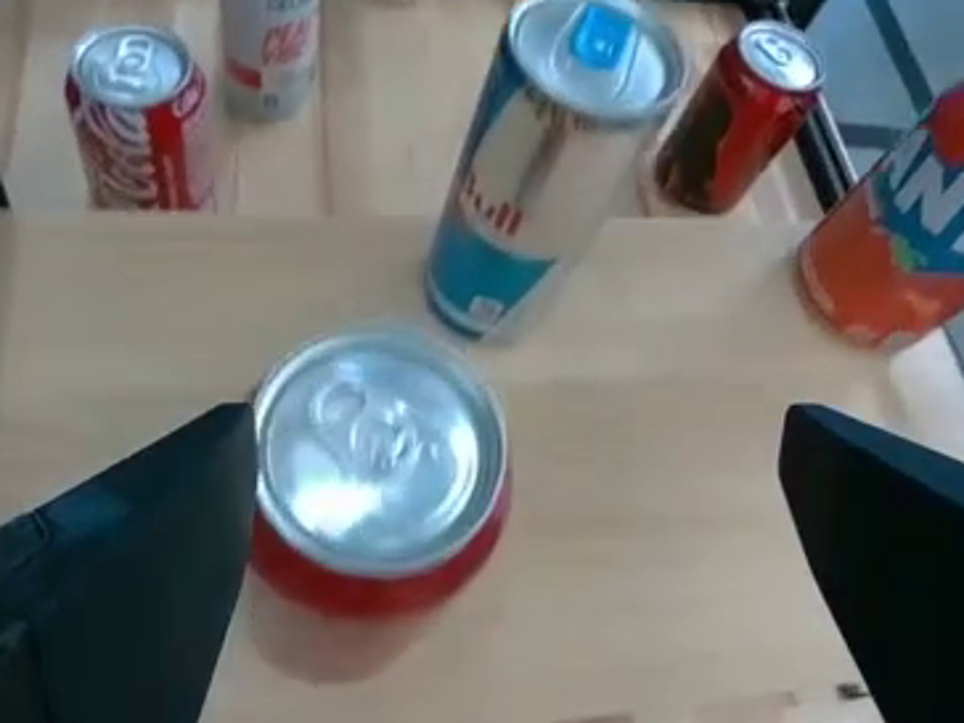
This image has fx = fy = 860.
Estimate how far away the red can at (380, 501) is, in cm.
18.4
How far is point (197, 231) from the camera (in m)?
0.336
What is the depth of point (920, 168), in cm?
30.4
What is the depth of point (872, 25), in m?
2.143
